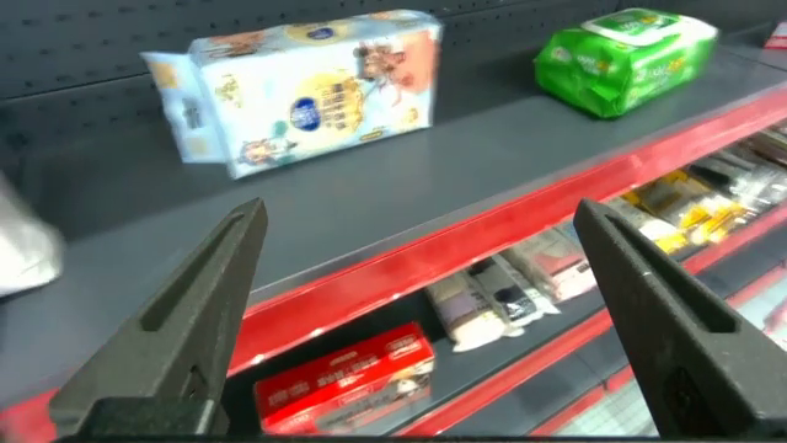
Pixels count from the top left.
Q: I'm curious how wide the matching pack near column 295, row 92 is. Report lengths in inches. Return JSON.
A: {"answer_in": 4.6}
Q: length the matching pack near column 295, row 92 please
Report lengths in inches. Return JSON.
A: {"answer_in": 10.4}
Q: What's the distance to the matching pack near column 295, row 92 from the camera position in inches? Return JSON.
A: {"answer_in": 13.5}
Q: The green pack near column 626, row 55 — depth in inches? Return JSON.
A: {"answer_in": 16.2}
